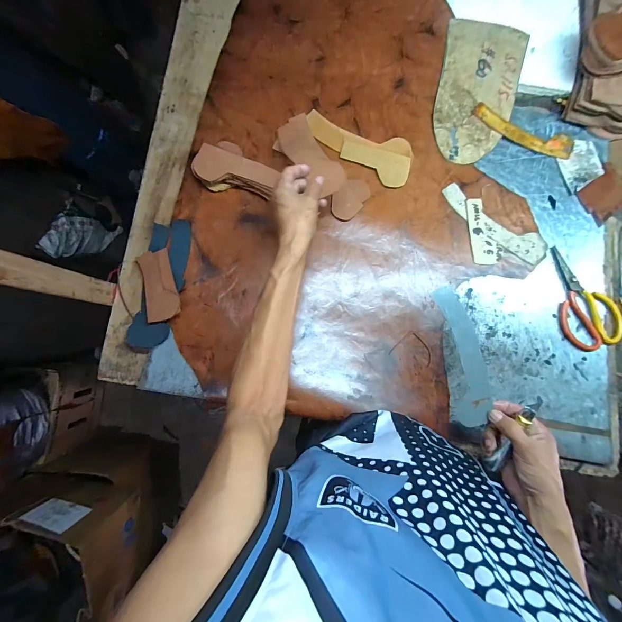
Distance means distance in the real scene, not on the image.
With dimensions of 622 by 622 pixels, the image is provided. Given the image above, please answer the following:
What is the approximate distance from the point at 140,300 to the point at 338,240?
1.176 feet

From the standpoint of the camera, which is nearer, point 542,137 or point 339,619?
point 339,619

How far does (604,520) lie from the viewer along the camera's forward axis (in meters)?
1.267

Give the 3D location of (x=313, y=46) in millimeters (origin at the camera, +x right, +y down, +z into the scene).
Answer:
(6, -504, 580)

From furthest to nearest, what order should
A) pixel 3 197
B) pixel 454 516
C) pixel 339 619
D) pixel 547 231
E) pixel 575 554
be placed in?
1. pixel 3 197
2. pixel 547 231
3. pixel 575 554
4. pixel 454 516
5. pixel 339 619

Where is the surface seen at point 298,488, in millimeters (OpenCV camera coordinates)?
(-12, 162, 277)

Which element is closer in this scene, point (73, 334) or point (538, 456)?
point (538, 456)

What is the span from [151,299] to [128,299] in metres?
0.056

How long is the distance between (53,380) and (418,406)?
48.87 inches

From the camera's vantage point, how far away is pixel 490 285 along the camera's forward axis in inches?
21.08

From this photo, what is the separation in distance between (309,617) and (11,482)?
1.296 metres

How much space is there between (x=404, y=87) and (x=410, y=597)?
72.3cm

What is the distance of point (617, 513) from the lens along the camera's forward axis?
1.316m

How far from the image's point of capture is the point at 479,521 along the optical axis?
0.283 metres

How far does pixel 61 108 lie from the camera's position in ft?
3.643

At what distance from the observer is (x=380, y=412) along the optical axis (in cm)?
46.9

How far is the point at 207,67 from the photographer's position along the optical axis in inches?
22.56

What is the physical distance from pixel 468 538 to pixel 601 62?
0.762 meters

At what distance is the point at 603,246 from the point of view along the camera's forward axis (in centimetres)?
54.7

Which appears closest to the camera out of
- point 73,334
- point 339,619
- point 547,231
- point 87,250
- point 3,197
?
point 339,619

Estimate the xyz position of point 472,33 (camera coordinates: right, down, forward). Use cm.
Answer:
(30.4, -52.4, 57.4)

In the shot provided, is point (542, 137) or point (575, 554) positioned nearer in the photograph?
point (575, 554)

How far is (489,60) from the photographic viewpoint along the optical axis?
0.576 m
